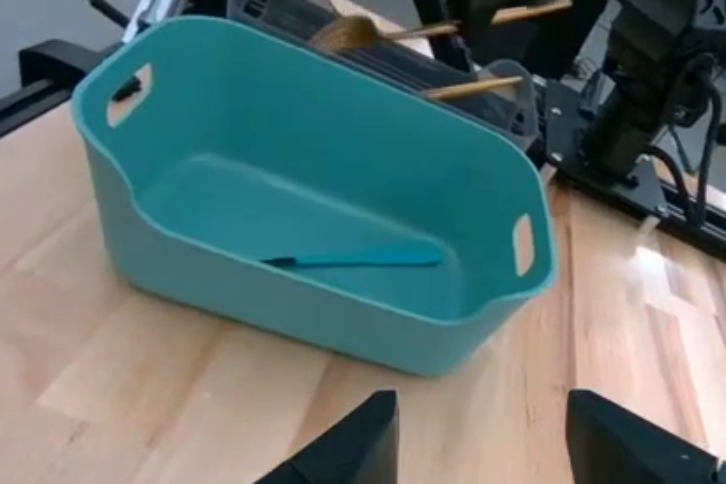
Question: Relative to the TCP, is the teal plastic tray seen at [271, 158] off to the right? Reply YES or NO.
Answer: NO

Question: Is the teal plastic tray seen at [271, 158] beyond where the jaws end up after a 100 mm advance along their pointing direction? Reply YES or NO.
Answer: YES

